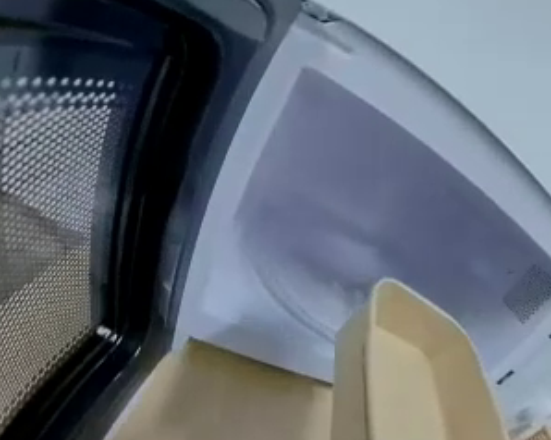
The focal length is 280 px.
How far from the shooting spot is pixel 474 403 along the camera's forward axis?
11.9 cm

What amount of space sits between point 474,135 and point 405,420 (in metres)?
0.180

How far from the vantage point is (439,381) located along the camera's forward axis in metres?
0.148

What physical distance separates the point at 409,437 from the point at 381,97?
19.6 centimetres

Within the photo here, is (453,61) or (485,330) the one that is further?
(485,330)

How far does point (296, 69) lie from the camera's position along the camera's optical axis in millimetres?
156

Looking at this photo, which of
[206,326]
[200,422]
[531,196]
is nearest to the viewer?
[531,196]

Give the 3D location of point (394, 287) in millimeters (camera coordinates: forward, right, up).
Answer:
(161, 74, -41)

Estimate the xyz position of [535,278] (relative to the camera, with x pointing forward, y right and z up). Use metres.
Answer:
(0.204, 0.265, -0.044)

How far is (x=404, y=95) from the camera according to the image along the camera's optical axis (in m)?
0.147

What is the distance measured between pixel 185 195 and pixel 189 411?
0.517 ft

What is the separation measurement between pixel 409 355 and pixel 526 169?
15.5 cm

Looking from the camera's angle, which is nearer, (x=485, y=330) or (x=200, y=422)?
(x=200, y=422)

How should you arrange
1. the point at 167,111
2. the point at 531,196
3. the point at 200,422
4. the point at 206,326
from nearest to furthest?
the point at 167,111 < the point at 531,196 < the point at 200,422 < the point at 206,326

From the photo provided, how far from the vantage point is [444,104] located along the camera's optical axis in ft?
0.470

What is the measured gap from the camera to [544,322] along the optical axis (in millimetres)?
169

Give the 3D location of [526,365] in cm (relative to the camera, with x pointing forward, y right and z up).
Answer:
(18.6, 26.0, -14.3)

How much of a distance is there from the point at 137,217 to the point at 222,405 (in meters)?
0.158

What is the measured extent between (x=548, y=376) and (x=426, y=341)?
170 millimetres

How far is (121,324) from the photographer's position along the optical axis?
15.7 centimetres

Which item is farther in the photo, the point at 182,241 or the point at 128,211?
the point at 182,241

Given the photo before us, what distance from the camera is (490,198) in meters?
0.152

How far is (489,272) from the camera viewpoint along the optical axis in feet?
0.898
